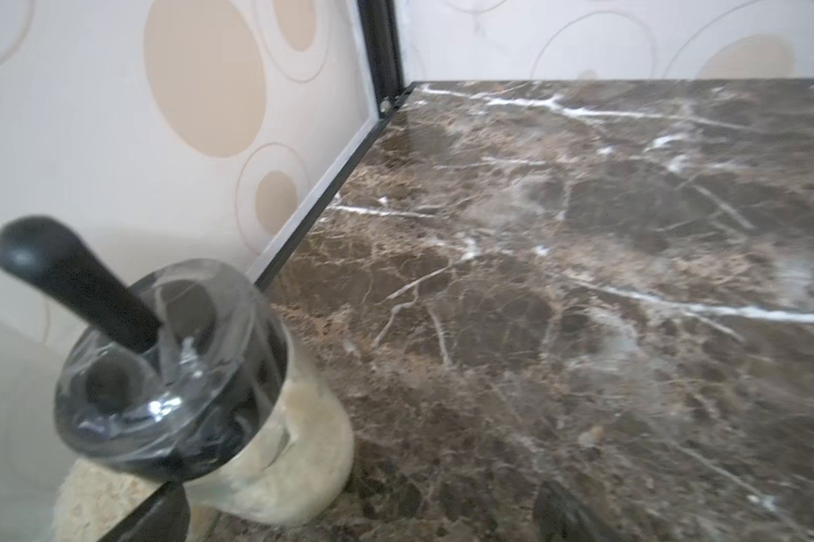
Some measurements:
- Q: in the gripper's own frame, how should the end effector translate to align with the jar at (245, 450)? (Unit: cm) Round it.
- left by 3 centimeters, up by 1 centimeter
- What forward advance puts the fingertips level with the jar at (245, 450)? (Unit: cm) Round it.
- 1 centimeter
